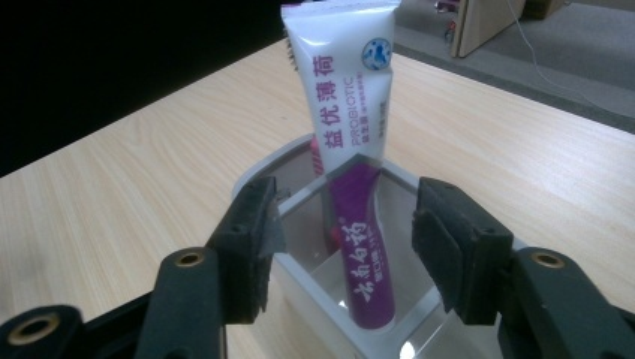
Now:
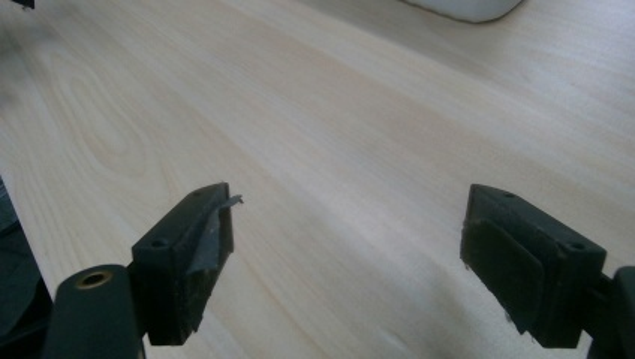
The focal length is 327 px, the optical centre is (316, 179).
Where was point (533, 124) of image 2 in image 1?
out of view
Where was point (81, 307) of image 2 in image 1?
on the gripper
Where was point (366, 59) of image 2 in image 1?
out of view
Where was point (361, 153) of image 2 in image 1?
out of view
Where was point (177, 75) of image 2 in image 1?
out of view
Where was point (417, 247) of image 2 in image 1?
out of view
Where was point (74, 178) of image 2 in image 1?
out of view
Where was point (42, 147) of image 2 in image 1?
out of view
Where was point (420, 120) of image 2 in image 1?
out of view
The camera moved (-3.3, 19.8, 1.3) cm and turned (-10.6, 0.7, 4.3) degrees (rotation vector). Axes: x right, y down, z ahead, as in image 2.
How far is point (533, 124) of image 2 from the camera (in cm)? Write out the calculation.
Same point in image 1: out of view, so can't triangulate
Estimated depth ≈ 15.2 cm
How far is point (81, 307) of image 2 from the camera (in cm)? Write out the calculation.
Same point in image 1: it moves with the camera, so can't triangulate
Estimated depth ≈ 5.5 cm
